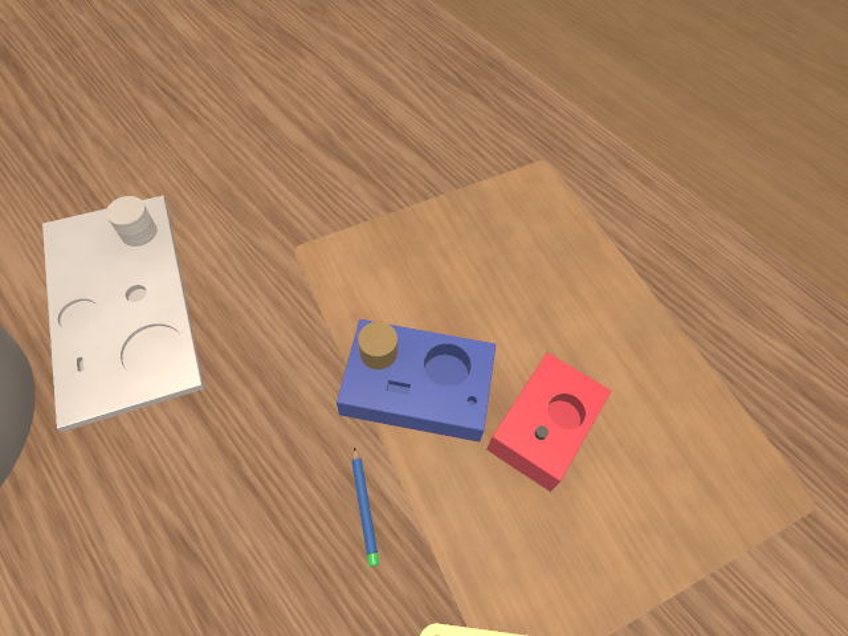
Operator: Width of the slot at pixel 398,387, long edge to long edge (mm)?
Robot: 9 millimetres
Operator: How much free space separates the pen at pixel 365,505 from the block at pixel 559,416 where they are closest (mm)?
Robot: 95 millimetres
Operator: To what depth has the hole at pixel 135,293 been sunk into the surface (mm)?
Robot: 6 millimetres
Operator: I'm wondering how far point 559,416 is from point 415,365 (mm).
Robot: 117 millimetres
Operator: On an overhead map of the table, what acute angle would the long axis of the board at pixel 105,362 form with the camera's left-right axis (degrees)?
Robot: 70°
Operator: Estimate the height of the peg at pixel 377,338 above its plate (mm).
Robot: 23 millimetres
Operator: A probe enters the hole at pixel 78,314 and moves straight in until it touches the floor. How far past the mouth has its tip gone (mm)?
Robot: 4 millimetres
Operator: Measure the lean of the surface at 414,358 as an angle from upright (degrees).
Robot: 90°
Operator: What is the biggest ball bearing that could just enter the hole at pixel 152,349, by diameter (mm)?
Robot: 49 millimetres
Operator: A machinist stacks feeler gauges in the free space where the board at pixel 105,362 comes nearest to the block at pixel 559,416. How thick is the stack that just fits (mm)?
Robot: 228 millimetres
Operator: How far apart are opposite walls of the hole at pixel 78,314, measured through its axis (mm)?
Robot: 32 millimetres
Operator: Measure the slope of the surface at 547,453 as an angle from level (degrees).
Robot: 0°
